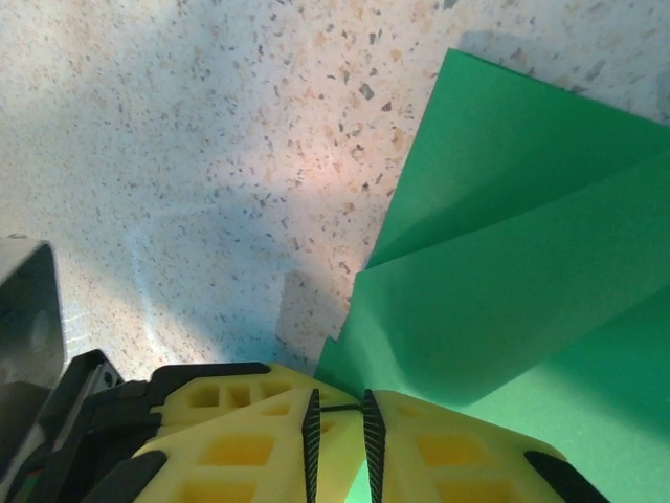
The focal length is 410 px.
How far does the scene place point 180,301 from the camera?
8.43 inches

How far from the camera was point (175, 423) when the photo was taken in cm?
12.2

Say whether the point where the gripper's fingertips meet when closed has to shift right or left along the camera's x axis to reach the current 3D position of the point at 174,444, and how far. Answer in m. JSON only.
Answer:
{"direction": "left", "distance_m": 0.027}

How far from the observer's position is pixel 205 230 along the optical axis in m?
0.179

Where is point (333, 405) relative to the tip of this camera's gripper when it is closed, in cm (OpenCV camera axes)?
(-0.2, 1.3, 3.8)

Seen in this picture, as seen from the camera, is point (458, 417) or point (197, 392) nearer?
point (458, 417)

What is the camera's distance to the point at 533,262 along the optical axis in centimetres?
8.7

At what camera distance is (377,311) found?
12.2 cm

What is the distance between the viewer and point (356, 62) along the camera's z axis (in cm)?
10.8

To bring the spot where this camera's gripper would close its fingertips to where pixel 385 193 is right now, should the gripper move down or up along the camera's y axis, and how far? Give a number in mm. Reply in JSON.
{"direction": "up", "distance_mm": 52}

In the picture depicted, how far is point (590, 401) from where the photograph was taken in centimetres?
8.7

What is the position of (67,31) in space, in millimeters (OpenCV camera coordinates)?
(-147, -122, 222)

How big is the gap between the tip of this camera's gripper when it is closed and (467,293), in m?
0.040

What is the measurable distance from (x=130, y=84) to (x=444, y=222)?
0.170 meters

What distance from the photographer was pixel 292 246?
0.472 feet

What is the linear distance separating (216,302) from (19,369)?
91mm

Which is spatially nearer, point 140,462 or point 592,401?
point 140,462

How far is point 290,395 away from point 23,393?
0.257 ft

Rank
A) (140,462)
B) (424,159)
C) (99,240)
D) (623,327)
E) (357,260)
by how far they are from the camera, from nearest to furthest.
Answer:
1. (140,462)
2. (623,327)
3. (424,159)
4. (357,260)
5. (99,240)

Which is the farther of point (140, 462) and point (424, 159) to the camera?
point (424, 159)

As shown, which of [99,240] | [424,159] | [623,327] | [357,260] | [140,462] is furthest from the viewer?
[99,240]

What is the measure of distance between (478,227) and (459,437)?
4.7 cm

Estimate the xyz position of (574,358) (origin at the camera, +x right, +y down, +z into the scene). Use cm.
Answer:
(5.1, 2.2, 8.7)

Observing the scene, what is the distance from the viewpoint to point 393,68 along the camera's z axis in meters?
0.101

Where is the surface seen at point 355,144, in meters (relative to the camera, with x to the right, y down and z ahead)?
(0.005, -0.031, 0.115)

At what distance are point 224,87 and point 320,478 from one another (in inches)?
5.17

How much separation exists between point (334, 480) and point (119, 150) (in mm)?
194
